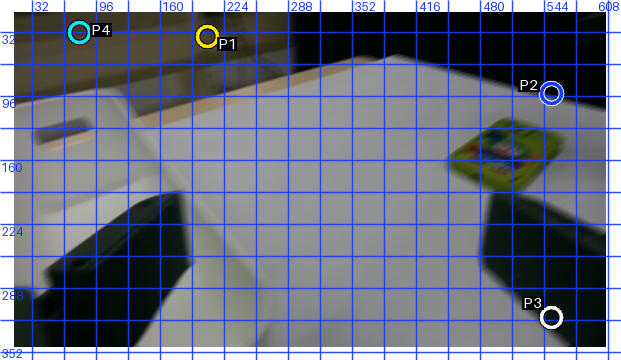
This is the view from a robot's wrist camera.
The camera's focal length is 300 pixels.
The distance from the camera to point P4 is 1.274 metres.
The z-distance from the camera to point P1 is 1.609 metres.
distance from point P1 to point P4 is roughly 0.566 metres
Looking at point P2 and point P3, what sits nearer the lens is point P3.
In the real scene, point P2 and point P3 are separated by 1.128 metres, point to point.
